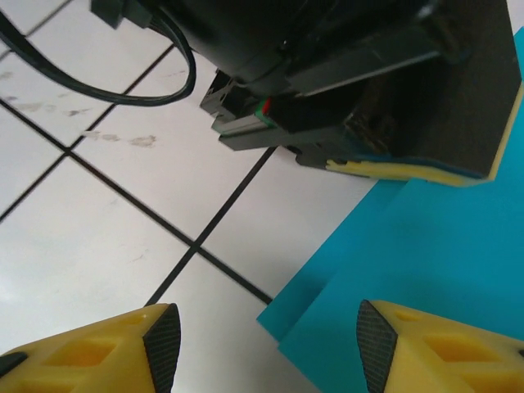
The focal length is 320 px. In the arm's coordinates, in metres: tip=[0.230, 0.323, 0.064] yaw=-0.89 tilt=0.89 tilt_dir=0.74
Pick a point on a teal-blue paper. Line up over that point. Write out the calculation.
Teal-blue paper: pixel (308, 282)
Where the gripper would land: (278, 328)
Error right in the image ≈ 0.015 m
Error up in the image ≈ 0.020 m
Image right, in the arm's axes = (cos(yaw), sin(yaw)) = (cos(-0.89), sin(-0.89)) = (0.629, -0.777)
Image up, in the arm's axes = (-sin(yaw), cos(yaw)) = (0.777, 0.629)
Move = error right * image right + error up * image up = 0.015 * (0.629, -0.777) + 0.020 * (0.777, 0.629) = (0.025, 0.001) m
New position = tip + move = (0.230, 0.323) + (0.025, 0.001) = (0.255, 0.324) m
Distance to move = sqrt(0.025^2 + 0.001^2) = 0.025 m
Lined up before the move (within 0.02 m)? 0.025 >= 0.02, so no
